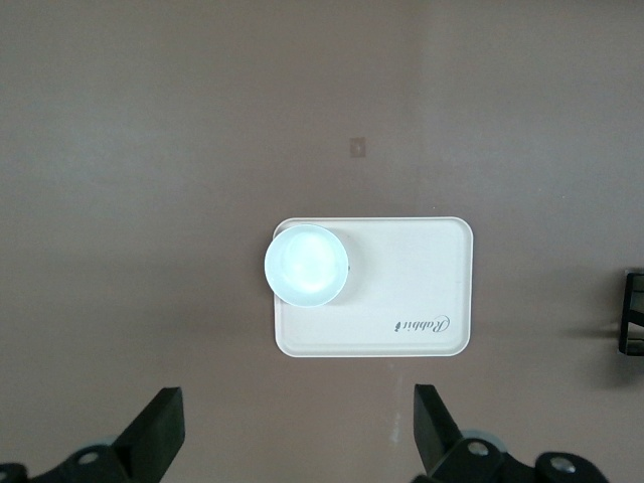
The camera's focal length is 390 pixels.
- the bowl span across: 12.0 centimeters
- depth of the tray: 61.1 centimeters
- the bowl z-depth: 58.8 centimeters
